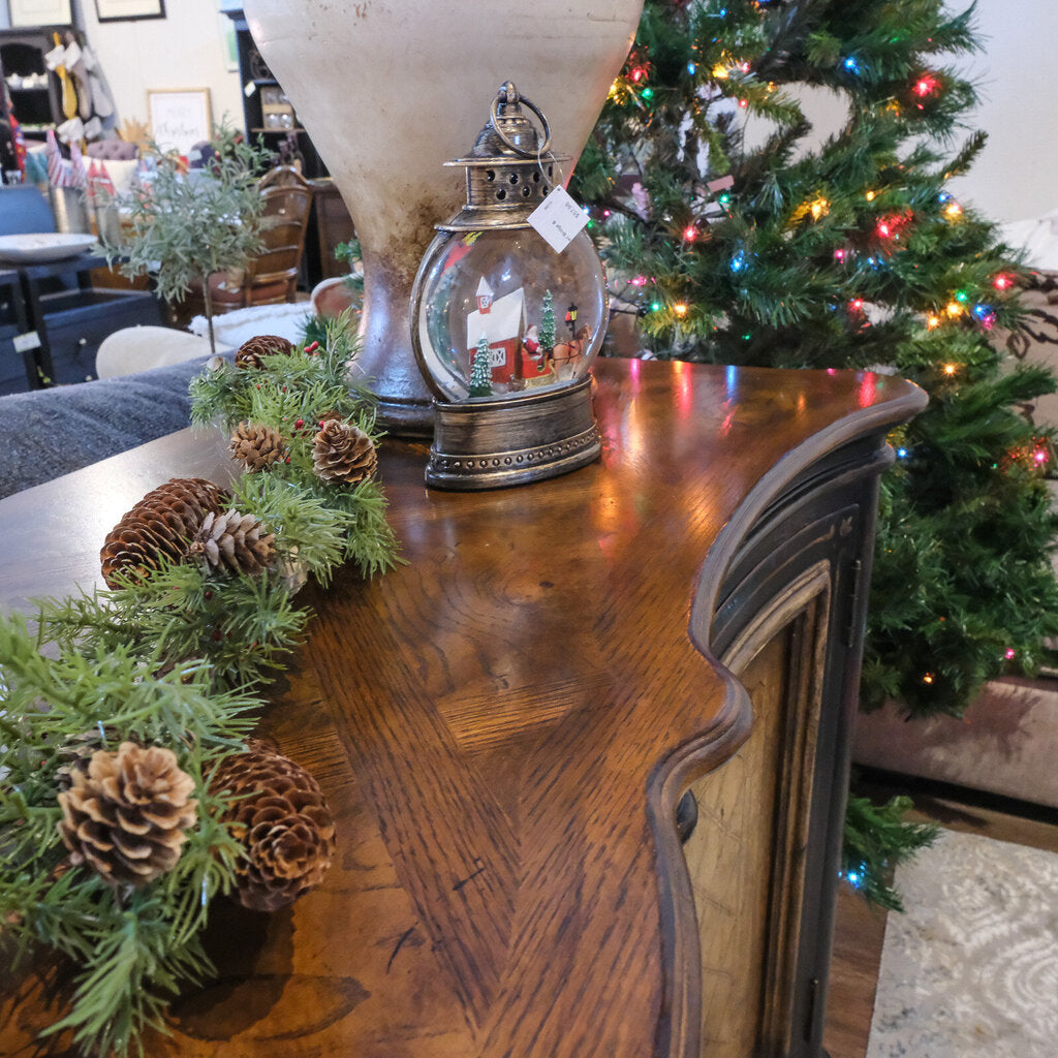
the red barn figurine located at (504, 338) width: 41mm.
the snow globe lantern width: 125mm.
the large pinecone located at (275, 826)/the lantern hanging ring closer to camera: The large pinecone.
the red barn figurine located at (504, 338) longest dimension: 73mm.
